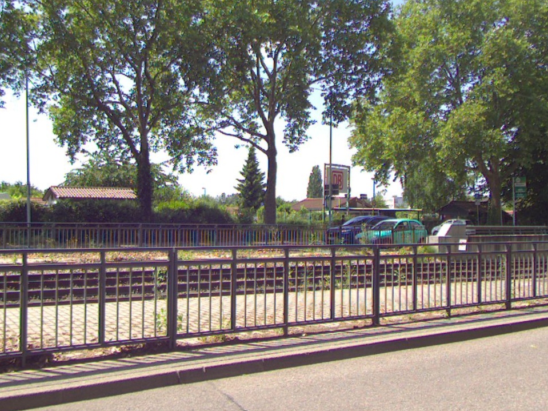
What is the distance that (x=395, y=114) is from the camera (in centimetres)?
4711

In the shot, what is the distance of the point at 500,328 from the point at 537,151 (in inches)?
2149

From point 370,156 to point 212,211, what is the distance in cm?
2319

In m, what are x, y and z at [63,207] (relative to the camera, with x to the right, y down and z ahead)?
(-11.19, 0.09, 28.59)

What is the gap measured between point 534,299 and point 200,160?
32.9 metres

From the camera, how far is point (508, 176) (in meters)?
53.4

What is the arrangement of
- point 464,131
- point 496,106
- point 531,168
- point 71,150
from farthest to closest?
point 531,168 → point 496,106 → point 464,131 → point 71,150

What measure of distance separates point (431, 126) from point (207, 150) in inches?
749

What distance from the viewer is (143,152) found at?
103ft

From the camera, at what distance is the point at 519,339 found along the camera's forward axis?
7243 millimetres

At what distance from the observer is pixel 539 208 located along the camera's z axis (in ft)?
186

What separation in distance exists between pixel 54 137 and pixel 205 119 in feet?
34.9

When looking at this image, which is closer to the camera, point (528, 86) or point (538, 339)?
point (538, 339)

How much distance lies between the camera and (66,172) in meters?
47.5

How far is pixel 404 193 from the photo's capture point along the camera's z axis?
232 feet

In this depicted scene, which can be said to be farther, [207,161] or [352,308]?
[207,161]

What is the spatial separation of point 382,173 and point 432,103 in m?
7.64

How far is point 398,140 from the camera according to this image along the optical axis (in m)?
47.7

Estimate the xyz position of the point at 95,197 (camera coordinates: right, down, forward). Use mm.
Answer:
(-10046, -428, 30628)

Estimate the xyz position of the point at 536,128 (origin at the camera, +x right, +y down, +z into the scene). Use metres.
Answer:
(23.86, -6.86, 56.43)

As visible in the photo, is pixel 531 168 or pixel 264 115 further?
pixel 531 168

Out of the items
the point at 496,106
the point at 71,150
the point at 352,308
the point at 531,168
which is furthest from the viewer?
the point at 531,168

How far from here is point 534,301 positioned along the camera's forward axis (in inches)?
376
